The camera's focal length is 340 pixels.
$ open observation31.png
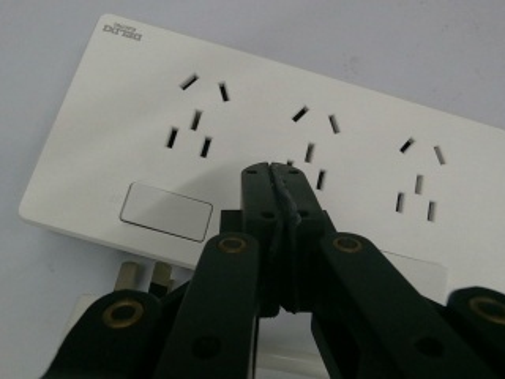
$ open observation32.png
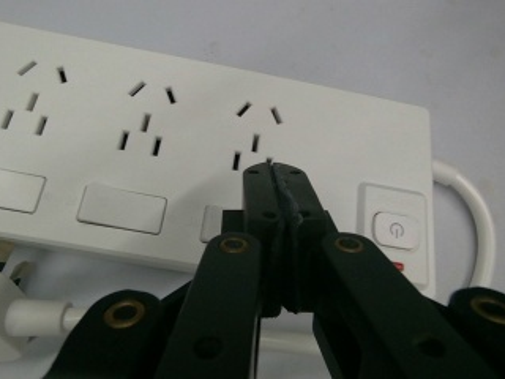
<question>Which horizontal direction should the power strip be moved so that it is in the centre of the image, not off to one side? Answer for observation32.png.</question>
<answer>right</answer>
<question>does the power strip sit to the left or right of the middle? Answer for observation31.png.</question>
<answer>right</answer>
